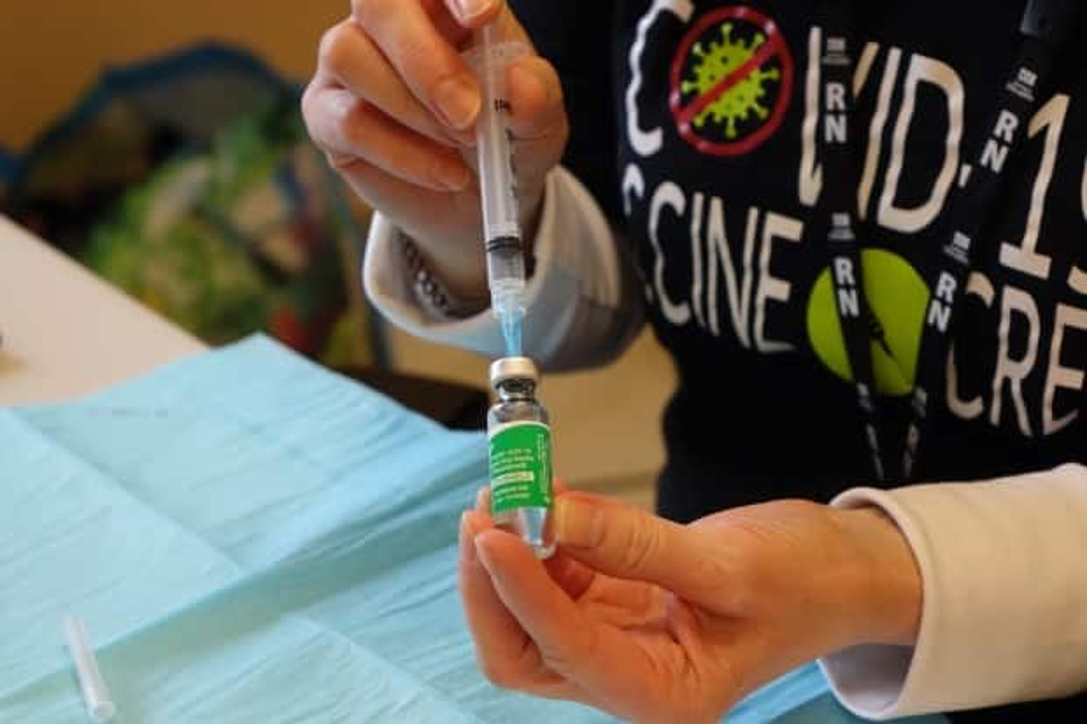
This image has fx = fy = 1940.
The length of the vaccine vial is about 52 mm.
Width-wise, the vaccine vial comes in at 16 mm.
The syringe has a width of 11 mm.
